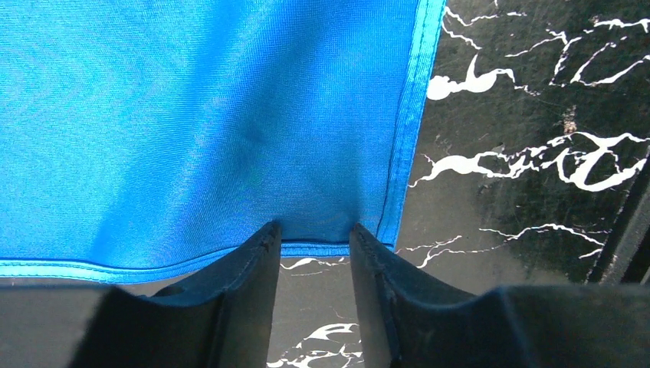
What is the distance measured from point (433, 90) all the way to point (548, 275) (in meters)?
0.12

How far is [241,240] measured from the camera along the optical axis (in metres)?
0.15

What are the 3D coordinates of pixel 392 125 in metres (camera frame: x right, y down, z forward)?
(0.028, -0.023, 0.125)

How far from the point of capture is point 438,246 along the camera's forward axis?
6.19 inches

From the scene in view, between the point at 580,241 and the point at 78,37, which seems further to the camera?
the point at 580,241

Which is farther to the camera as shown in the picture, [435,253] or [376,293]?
[435,253]

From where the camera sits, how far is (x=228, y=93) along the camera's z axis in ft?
0.38

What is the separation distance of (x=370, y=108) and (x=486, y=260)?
0.327 feet

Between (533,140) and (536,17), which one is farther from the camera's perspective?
(533,140)

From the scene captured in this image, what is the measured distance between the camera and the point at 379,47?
0.364 ft

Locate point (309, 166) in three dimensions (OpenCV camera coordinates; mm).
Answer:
(-4, -8, 133)

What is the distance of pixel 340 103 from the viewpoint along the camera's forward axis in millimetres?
120

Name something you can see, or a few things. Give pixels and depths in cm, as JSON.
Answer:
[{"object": "napkin", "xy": [199, 123], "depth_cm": 12.2}]

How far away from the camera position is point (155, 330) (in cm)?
4.4

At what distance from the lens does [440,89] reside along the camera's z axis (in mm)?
120

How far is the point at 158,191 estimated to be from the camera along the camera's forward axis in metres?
0.14

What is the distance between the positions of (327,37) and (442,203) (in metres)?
0.08
